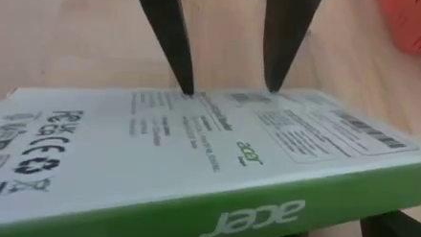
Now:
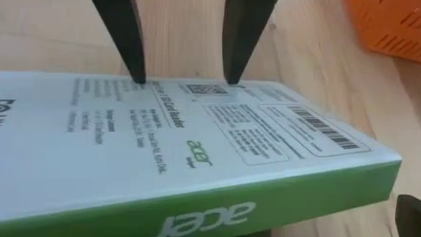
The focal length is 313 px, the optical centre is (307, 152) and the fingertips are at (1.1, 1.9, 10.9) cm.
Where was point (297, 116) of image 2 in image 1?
[340, 119]
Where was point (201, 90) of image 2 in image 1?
[245, 98]
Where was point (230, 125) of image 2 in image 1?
[276, 128]
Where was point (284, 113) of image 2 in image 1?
[327, 117]
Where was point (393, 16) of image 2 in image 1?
out of view
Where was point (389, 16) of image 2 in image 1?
out of view
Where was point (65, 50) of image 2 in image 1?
[122, 69]
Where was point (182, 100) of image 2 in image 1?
[228, 107]
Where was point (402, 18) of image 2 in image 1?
out of view
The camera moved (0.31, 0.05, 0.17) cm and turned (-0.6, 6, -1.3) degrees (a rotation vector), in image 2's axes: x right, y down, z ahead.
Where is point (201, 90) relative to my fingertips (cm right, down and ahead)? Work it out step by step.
In image 1: (245, 98)
Lens distortion: small
Corrected for the turn = (245, 98) rotated by (0.6, -6, 1.3) degrees = (211, 91)
Disparity in x = 211 - 201 = 10 px
Pixels from centre = 211 - 307 = -96 px
Depth = (focal length * move right - pixels from centre * move ahead) / disparity = (313 * 0.31 - (-96) * 0.17) / 10 = (97.03 - (-16.32)) / 10 = 113.35 / 10 = 11.3 cm
Right of the camera = (x - centre x) * depth / focal length = (201 - 307) * 11.3 / 313 = -3.8 cm
Down from the camera = (y - centre y) * depth / focal length = (90 - 152) * 11.3 / 313 = -2.2 cm
Offset = (right, down, depth) - fingertips = (-3.8, -2.2, 11.3) - (1.1, 1.9, 10.9) = (-4.9, -4.1, 0.4) cm
Between the fingers? no
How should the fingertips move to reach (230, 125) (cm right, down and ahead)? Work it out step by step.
In image 1: (276, 128)
Lens distortion: small
Corrected for the turn = (276, 128) rotated by (0.6, -6, 1.3) degrees = (243, 123)
Disparity in x = 243 - 230 = 13 px
Pixels from centre = 243 - 307 = -64 px
Depth = (focal length * move right - pixels from centre * move ahead) / disparity = (313 * 0.31 - (-64) * 0.17) / 13 = (97.03 - (-10.88)) / 13 = 107.91 / 13 = 8.3 cm
Right of the camera = (x - centre x) * depth / focal length = (230 - 307) * 8.3 / 313 = -2.0 cm
Down from the camera = (y - centre y) * depth / focal length = (125 - 152) * 8.3 / 313 = -0.7 cm
Offset = (right, down, depth) - fingertips = (-2.0, -0.7, 8.3) - (1.1, 1.9, 10.9) = (-3.1, -2.6, -2.6) cm
Between the fingers? no
